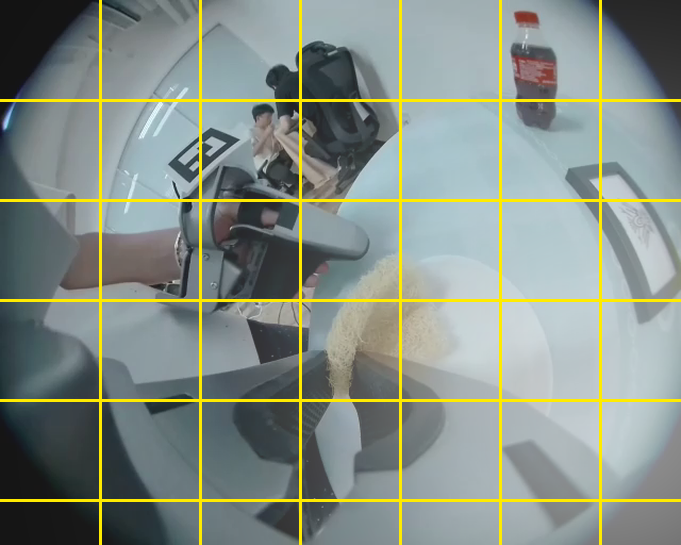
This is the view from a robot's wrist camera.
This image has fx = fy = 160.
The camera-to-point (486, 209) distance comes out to 11.1 cm.
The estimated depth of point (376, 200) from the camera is 18.8 cm.
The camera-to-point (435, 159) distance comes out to 16.2 cm.
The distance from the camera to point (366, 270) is 15.8 cm.
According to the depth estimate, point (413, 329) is 11.4 cm from the camera.
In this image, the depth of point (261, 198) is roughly 10.8 cm.
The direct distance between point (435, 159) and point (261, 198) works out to 20.6 cm.
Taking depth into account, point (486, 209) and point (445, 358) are 13.4 cm apart.
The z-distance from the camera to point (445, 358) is 10.6 cm.
